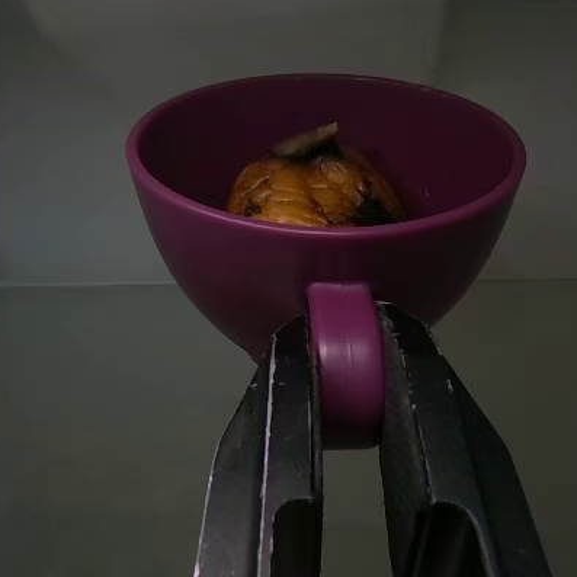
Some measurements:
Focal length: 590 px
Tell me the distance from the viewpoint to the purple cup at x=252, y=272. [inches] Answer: 4 in
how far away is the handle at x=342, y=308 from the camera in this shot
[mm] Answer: 98 mm
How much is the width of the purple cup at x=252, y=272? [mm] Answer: 93 mm
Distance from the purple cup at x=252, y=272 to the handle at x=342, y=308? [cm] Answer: 2 cm
